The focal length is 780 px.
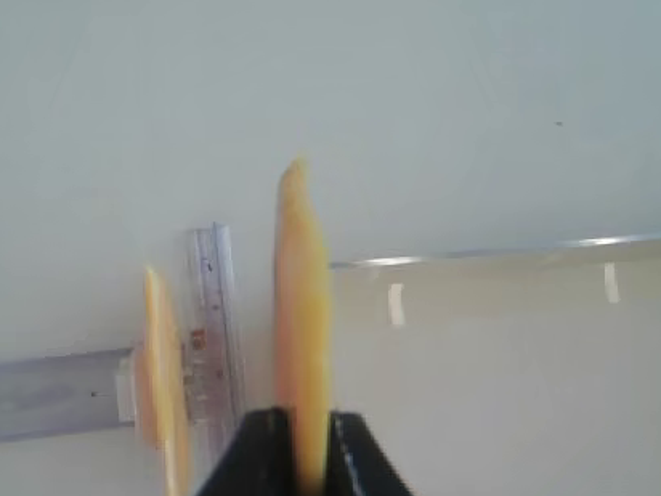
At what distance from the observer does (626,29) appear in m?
0.393

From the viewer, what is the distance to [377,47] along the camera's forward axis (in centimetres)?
37.7

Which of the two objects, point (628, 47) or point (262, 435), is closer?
point (262, 435)

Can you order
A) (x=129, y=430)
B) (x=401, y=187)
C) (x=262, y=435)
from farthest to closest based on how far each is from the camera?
1. (x=401, y=187)
2. (x=129, y=430)
3. (x=262, y=435)

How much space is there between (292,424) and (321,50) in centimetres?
29.1

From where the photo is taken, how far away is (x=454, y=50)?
382 millimetres

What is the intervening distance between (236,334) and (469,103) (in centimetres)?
15.6

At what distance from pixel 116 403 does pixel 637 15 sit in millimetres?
308

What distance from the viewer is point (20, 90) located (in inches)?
13.89

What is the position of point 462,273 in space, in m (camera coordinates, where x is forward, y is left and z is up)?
(0.374, -0.062, -0.012)

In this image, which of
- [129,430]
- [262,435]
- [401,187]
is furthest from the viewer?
[401,187]

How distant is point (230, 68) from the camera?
367 millimetres

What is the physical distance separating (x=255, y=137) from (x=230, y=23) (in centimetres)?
5.5

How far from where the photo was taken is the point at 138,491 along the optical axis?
344mm

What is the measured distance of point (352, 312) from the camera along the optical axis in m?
0.366

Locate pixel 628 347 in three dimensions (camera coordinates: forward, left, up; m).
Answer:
(0.382, -0.141, -0.047)

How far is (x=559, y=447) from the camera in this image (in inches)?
14.69

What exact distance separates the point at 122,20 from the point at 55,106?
0.051 m

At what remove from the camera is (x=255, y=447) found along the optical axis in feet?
0.333

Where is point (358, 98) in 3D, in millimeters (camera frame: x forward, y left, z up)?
(374, -13, 70)

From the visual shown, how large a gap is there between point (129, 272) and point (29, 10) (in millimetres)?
128

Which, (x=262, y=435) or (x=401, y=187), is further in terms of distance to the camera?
(x=401, y=187)

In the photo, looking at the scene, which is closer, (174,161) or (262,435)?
(262,435)
